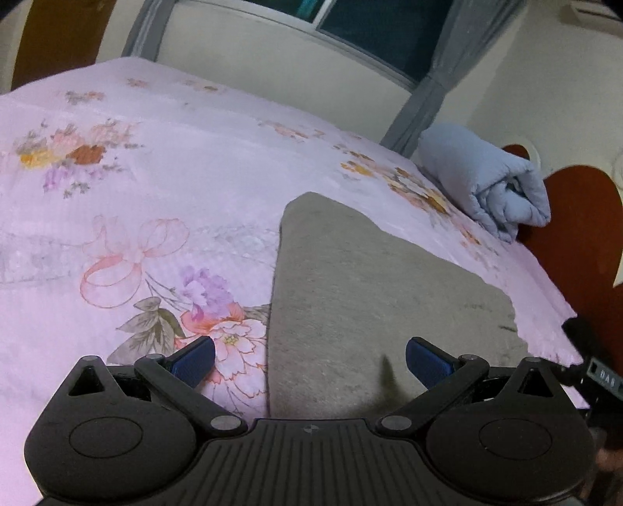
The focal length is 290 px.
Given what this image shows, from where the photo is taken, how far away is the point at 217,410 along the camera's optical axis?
0.067m

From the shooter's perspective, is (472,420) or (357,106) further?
(357,106)

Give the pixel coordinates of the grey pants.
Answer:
(373, 295)

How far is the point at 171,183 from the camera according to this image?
0.300m

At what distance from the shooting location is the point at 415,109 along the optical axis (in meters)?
1.534

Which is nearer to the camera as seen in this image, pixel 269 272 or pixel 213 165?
pixel 269 272

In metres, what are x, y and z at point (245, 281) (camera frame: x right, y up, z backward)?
(-0.053, -0.010, -0.230)

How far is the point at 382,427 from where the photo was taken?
6.0 cm

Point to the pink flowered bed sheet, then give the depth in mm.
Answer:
[155,187], 282 mm

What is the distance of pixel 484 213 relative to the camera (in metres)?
0.963

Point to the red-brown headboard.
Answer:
(580, 241)

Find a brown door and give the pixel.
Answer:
(58,35)

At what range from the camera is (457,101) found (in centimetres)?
157.1

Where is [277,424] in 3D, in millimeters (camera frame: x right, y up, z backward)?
(-8, -37, -62)

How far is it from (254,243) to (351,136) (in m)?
0.976

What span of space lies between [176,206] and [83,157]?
6.69 inches

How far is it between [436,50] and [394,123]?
596 mm

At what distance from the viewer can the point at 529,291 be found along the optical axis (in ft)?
2.279

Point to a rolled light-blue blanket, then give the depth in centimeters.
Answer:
(490, 182), 85.3 centimeters

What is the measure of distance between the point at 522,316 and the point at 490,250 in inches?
12.84

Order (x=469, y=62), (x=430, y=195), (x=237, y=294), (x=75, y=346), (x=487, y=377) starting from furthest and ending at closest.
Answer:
(x=469, y=62) > (x=430, y=195) > (x=237, y=294) > (x=75, y=346) > (x=487, y=377)

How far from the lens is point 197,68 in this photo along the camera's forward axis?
1.262m
